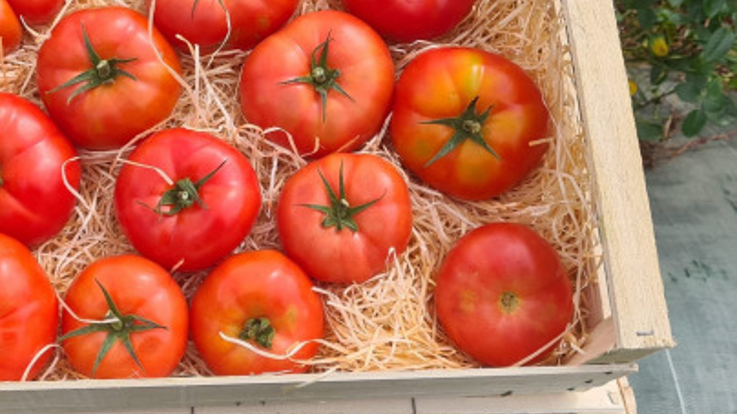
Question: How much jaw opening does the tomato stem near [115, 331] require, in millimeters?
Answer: 53 millimeters

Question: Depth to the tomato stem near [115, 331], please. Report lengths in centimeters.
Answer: 67.1 centimeters

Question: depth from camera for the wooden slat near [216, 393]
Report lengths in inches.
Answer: 26.5 inches

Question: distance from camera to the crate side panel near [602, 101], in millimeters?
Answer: 675 millimeters

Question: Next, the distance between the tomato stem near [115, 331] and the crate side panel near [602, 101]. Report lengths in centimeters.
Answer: 26.9 centimeters

